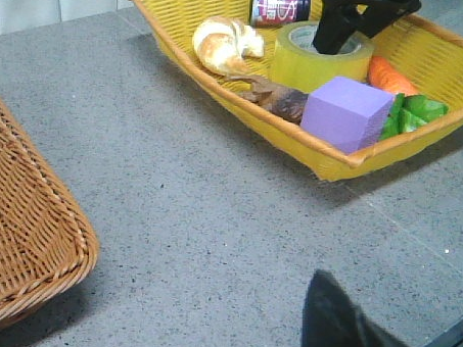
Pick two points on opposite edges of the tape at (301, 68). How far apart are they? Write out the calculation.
Real size ≈ 10.4 cm
Edge pixels: (275, 47), (366, 71)
Size in the image = √((366 − 275)² + (71 − 47)²) = 94 px
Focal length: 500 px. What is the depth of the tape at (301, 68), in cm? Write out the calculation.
Depth = focal length × real size / size in the image = 500 × 10.4 / 94 = 55.3 cm
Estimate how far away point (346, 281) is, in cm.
40.1
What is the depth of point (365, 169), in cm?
46.2
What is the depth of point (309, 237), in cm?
43.4
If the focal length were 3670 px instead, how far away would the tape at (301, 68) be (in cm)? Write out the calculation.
Depth = focal length × real size / size in the image = 3670 × 10.4 / 94 = 406.0 cm
